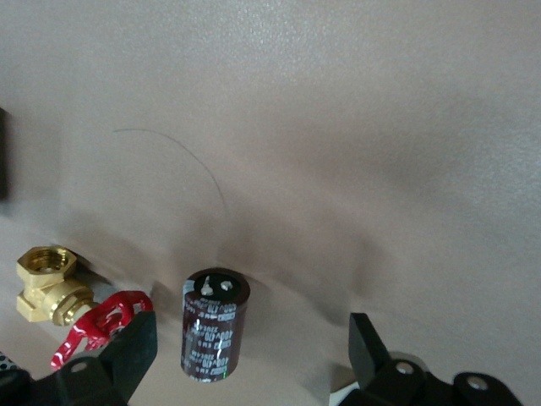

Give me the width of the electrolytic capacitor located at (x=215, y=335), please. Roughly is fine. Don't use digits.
twenty-seven millimetres
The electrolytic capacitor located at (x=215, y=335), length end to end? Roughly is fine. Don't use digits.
fifty-three millimetres
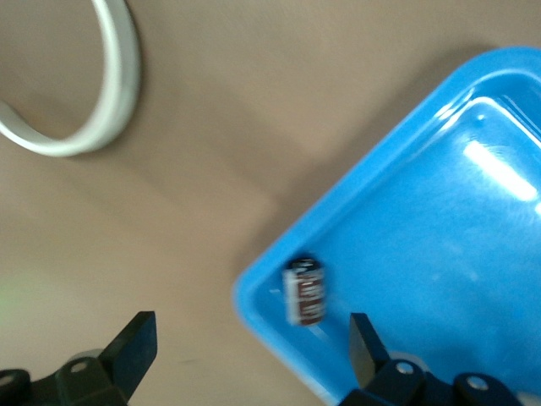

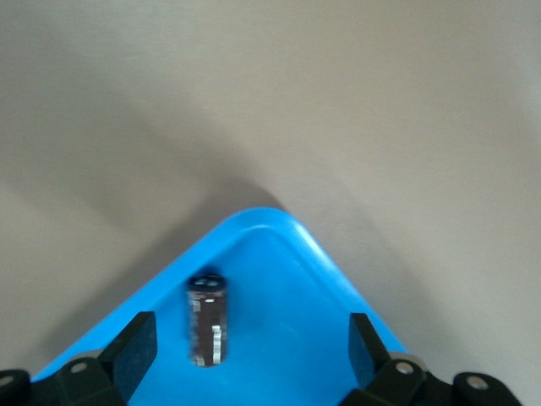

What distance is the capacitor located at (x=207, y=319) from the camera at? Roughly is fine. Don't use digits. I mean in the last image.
two hundred twenty-six millimetres
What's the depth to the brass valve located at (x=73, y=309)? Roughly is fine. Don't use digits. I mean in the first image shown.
one hundred sixty-six millimetres
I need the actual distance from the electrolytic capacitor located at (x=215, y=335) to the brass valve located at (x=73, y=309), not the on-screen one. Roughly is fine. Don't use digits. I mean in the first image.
eighty-one millimetres
